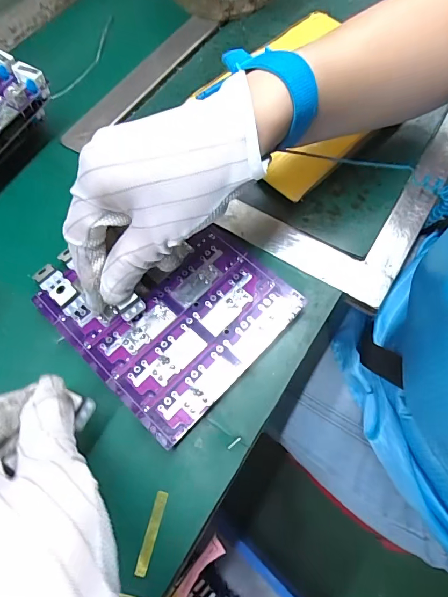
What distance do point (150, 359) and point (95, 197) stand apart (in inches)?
3.99

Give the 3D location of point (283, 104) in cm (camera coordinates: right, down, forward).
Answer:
(3.0, -9.8, 19.3)

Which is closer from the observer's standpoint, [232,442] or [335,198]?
[232,442]

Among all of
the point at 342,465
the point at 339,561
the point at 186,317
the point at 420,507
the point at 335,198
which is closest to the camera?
the point at 186,317

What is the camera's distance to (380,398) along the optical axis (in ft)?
1.19

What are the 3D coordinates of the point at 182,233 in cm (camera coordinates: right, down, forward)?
(-2.2, -3.5, 20.2)

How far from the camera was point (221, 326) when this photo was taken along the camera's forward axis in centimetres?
24.6

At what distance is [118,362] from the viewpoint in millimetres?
237

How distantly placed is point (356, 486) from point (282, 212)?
0.28 m

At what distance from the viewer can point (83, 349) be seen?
241mm

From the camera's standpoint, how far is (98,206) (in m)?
0.20

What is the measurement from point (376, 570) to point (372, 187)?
86.1 centimetres

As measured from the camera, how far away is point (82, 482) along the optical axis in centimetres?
15.0

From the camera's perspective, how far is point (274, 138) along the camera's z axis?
20.1cm

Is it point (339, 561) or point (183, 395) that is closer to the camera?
point (183, 395)

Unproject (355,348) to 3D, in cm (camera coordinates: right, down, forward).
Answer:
(13.2, 5.0, 38.1)

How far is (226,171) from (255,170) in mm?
15

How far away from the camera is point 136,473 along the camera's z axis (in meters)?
0.22

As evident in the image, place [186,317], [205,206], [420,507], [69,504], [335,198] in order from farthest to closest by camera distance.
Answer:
[420,507], [335,198], [186,317], [205,206], [69,504]

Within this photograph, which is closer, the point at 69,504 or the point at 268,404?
the point at 69,504

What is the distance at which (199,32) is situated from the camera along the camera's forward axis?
388mm

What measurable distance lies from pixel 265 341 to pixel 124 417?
0.326ft

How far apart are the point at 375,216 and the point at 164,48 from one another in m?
0.27
